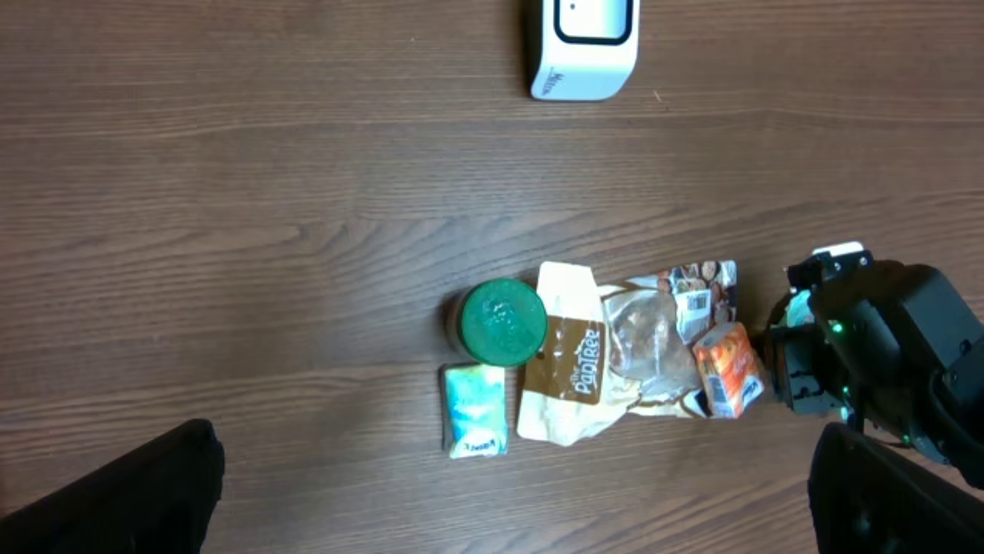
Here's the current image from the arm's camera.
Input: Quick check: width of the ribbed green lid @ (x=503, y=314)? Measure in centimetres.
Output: 6.5 cm
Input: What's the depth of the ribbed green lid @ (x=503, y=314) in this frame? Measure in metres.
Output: 0.369 m
